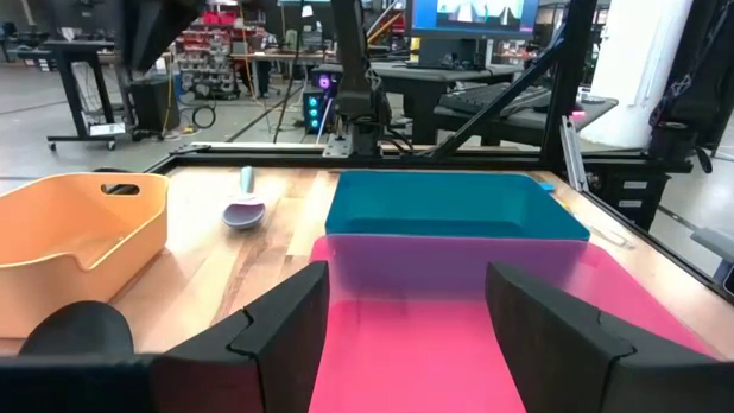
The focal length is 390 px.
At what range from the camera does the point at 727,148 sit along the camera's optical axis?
275.3cm

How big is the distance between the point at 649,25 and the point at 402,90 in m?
3.153

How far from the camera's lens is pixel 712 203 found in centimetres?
205.8

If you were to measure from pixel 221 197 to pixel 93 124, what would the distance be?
319.2cm

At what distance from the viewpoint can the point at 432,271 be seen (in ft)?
1.163

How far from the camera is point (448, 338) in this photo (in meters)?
0.327

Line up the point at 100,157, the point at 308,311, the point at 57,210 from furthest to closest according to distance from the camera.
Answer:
1. the point at 100,157
2. the point at 57,210
3. the point at 308,311

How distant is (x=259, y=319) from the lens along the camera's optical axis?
70 mm

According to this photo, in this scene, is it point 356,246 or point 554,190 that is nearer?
point 356,246

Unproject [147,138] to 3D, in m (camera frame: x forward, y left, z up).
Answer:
(2.946, 1.668, 0.520)

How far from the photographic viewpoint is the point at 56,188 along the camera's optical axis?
16.74 inches

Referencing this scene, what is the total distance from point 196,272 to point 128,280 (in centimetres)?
6.2

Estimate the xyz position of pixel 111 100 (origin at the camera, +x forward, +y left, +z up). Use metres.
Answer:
(3.252, 2.152, 0.894)

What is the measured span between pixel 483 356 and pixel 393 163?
0.445 metres

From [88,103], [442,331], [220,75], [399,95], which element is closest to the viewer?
[442,331]

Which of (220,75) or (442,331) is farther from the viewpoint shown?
(220,75)

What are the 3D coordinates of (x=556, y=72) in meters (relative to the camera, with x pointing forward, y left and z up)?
(0.666, -0.333, 0.235)

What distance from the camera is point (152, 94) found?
3040 mm

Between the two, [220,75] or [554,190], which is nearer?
[554,190]

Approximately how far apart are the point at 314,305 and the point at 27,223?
45.2 centimetres

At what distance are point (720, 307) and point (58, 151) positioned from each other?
11.202 ft

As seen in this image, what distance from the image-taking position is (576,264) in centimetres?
32.9

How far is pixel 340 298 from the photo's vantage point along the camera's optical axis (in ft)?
1.210
